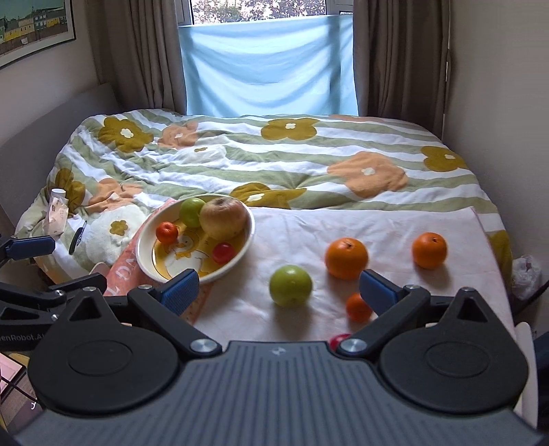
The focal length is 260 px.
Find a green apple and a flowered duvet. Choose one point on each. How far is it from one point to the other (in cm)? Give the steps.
Green apple: pixel (290, 285), depth ≈ 29.1 cm
Flowered duvet: pixel (274, 154), depth ≈ 99.5 cm
Gap across the image ≈ 30.9 cm
Depth gap = 99.5 - 29.1 = 70.4 cm
Straight-line distance = √(gap across the image² + depth gap²) = √(30.9² + 70.4²) = 76.9 cm
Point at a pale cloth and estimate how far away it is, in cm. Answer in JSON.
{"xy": [343, 222], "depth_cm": 42.3}
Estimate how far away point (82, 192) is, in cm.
82.7
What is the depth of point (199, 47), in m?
1.343
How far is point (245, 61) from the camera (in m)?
1.394
